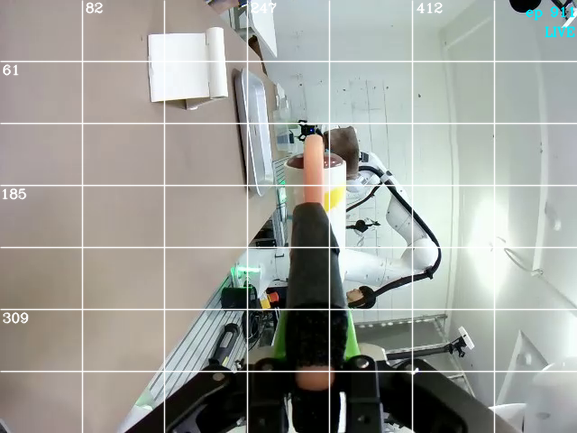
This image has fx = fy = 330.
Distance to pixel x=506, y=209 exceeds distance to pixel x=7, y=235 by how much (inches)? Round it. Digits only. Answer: 86
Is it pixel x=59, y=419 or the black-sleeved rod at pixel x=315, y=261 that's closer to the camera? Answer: black-sleeved rod at pixel x=315, y=261
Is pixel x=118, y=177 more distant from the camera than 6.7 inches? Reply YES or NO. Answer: YES.
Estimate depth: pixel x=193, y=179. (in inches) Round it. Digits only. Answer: 21
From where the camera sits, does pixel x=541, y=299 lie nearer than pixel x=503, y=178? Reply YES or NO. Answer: YES.
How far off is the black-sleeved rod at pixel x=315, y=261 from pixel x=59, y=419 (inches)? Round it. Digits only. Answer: 11
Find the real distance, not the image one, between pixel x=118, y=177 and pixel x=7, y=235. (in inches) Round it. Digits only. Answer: 7
